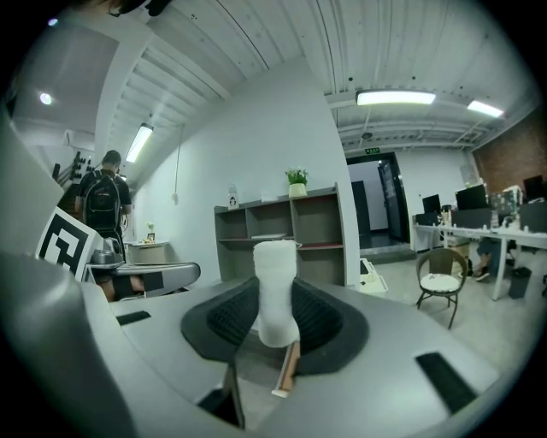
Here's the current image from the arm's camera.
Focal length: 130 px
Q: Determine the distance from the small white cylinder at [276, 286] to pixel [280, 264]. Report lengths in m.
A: 0.020 m
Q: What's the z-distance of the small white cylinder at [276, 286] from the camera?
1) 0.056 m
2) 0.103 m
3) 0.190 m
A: 2
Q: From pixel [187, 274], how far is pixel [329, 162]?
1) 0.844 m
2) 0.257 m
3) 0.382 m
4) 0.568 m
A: 1
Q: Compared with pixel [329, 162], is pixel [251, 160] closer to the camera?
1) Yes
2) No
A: 2
